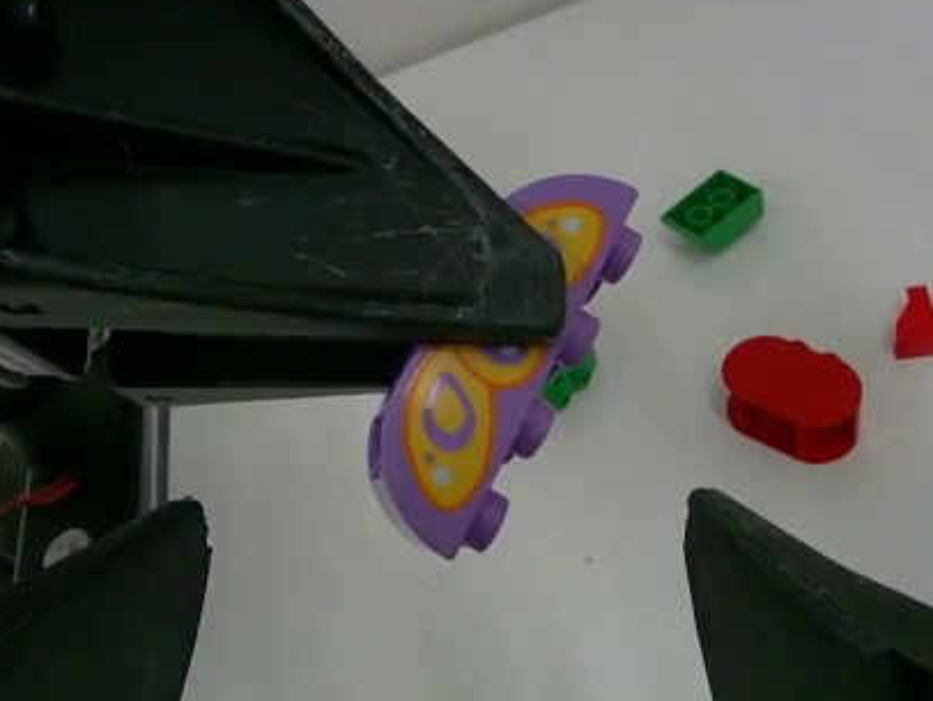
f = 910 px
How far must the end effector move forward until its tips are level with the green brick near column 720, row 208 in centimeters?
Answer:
31.4 centimetres
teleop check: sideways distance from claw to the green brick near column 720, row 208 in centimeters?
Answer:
Right by 13.9 centimetres
